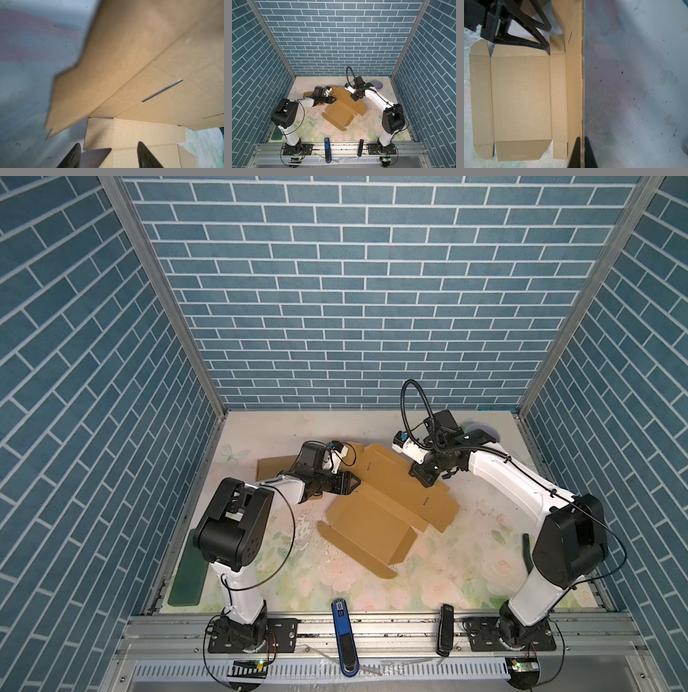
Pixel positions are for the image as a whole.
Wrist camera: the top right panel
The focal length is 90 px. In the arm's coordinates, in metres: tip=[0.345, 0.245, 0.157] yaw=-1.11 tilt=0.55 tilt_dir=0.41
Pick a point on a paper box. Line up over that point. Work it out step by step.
Paper box: at (521, 98)
Where the gripper would land: (578, 114)
Gap right in the picture ≈ -0.139 m
Gap up in the picture ≈ 0.038 m
Picture right, in the arm's axes = (cos(yaw), sin(yaw)) = (cos(-1.11), sin(-1.11)) = (0.445, -0.896)
Picture up, in the arm's axes = (-sin(yaw), cos(yaw)) = (0.896, 0.445)
Move = gap right × picture right + gap up × picture up = -0.139 × (0.445, -0.896) + 0.038 × (0.896, 0.445) = (-0.028, 0.141) m
New position = tip + move = (0.345, 0.245) + (-0.028, 0.141) = (0.317, 0.386) m
Distance to move = √((-0.028)² + 0.141²) = 0.144 m
Lined up to begin with (within 0.02 m)? 0.144 ≥ 0.02, so no
